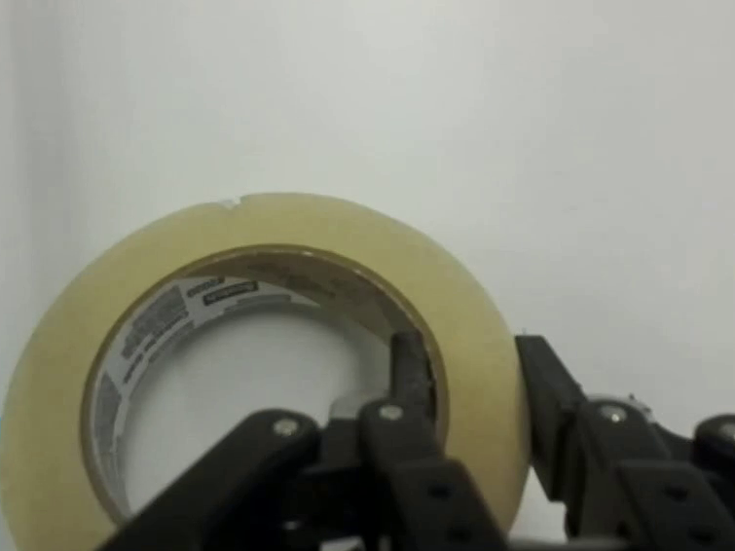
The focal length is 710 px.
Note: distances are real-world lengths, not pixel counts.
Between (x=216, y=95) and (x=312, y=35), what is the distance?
0.032 metres

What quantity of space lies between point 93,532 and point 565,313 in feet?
0.454

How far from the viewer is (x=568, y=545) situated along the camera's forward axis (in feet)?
0.323

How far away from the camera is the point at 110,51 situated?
0.199 m

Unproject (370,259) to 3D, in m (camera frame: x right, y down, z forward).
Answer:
(0.001, -0.004, 0.161)

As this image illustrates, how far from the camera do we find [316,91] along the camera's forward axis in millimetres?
204

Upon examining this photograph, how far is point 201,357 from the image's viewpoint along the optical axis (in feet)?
0.650

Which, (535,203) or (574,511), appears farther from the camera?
(535,203)

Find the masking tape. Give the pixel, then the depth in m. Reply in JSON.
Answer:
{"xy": [46, 396], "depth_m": 0.145}

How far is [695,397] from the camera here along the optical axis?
0.214 metres

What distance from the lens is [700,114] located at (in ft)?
0.705

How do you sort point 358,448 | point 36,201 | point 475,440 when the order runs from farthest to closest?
point 36,201 > point 475,440 > point 358,448

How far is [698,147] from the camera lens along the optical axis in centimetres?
21.5

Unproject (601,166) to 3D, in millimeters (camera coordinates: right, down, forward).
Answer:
(67, -31, 212)

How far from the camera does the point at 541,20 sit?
8.27 inches

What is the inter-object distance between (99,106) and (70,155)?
1.6 centimetres

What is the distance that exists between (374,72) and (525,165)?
5.1 cm

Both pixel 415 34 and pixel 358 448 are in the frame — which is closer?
pixel 358 448
